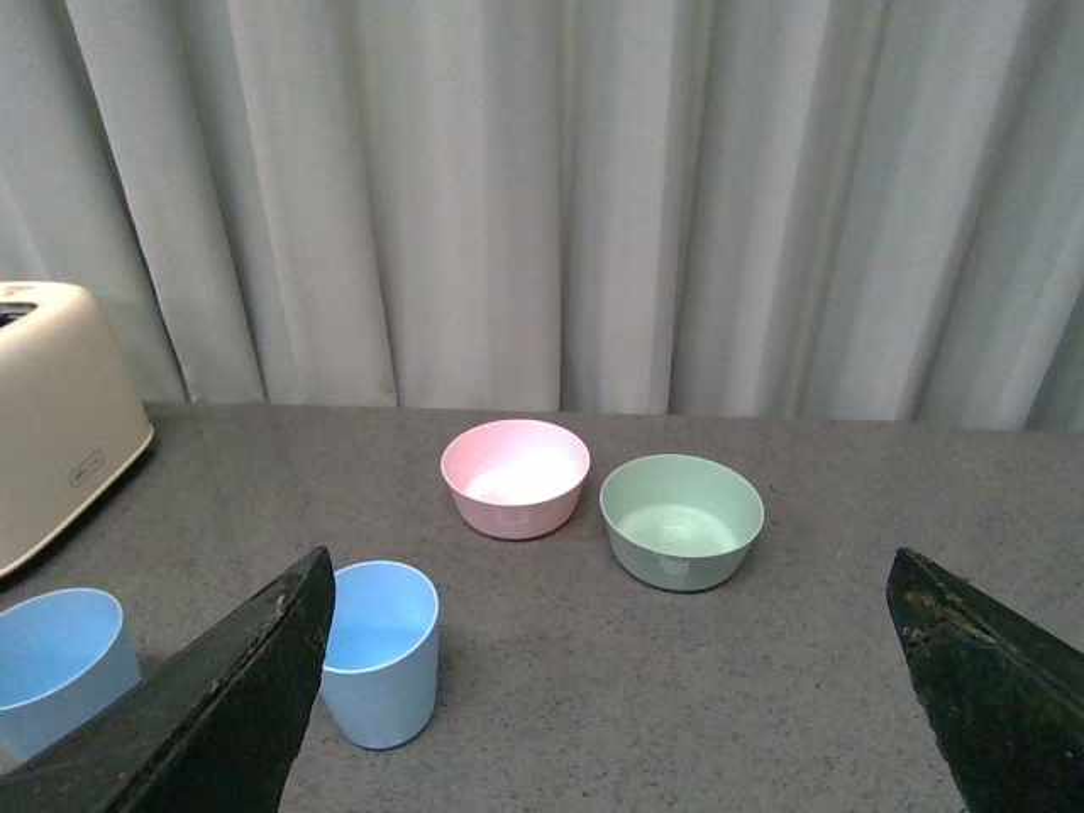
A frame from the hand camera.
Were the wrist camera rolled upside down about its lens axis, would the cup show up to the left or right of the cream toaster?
left

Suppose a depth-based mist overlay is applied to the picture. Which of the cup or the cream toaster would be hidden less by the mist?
the cup

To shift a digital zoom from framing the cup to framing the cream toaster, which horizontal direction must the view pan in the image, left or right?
left

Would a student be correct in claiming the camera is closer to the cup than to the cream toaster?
yes

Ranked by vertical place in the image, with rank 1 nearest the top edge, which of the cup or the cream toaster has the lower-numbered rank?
the cream toaster

